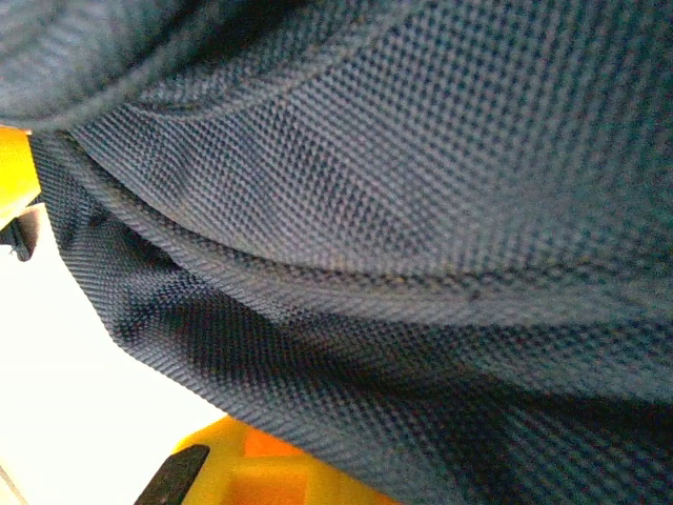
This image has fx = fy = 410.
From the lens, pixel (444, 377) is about 5.3 centimetres away.
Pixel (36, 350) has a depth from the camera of 20.1 centimetres.
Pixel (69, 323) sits 18.1 centimetres from the camera.
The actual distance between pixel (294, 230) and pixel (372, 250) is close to 1.1 centimetres.
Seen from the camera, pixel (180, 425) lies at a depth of 14.7 centimetres.
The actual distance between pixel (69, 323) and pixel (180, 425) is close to 7.7 centimetres.
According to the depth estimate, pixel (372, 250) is 5.3 centimetres from the camera.
